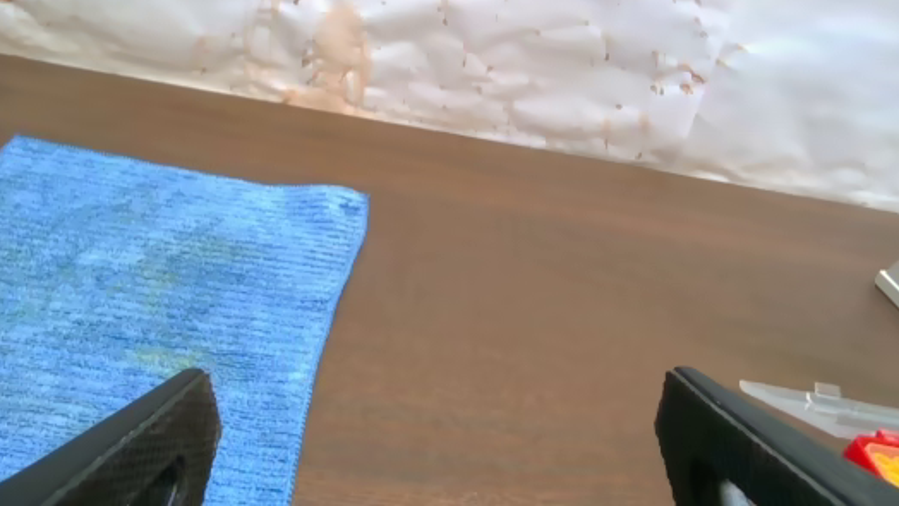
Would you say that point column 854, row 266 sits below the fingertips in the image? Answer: no
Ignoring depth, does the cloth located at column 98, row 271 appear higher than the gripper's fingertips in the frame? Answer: yes
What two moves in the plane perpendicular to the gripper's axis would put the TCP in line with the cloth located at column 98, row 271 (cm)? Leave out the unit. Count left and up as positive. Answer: (21.8, -12.2)
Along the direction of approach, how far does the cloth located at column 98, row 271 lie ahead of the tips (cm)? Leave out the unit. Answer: 20.6
